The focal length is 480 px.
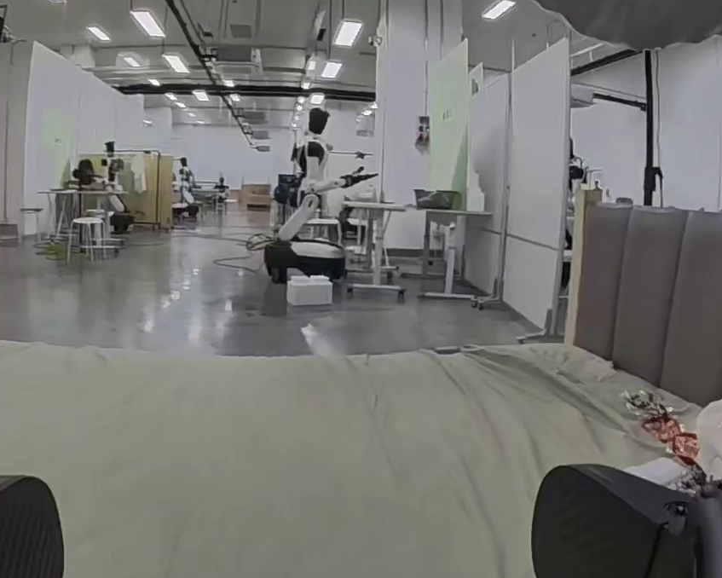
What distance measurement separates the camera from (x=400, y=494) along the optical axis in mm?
554

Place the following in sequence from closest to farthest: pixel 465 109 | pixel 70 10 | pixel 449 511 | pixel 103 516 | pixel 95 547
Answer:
pixel 95 547 → pixel 103 516 → pixel 449 511 → pixel 465 109 → pixel 70 10

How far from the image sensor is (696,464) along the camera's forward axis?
0.573 metres

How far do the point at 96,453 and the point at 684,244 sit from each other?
1014 mm

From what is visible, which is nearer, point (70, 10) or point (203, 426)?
point (203, 426)

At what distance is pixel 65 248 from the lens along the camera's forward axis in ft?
15.692

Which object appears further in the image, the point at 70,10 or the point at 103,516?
the point at 70,10

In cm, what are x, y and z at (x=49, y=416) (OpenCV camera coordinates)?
(-46.6, 20.5, 62.2)

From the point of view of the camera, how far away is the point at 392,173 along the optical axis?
18.501ft

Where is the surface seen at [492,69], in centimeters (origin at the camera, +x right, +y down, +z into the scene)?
(207.8, -329.8, 676.7)

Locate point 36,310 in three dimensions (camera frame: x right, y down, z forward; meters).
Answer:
(-2.237, 0.194, 2.858)

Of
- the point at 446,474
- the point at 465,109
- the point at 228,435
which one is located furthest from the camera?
the point at 465,109

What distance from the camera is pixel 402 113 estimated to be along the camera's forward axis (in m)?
5.609

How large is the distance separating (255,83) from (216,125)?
922 millimetres

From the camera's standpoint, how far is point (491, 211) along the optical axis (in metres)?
3.698

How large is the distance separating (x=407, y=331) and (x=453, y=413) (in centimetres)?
219.5

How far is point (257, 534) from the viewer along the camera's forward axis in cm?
46.0

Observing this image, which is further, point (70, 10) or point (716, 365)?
point (70, 10)

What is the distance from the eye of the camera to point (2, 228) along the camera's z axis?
17.620ft

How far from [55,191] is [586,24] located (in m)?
6.337

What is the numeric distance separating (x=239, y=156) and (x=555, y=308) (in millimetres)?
5511

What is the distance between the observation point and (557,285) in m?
2.635

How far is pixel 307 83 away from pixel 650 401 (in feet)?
23.279
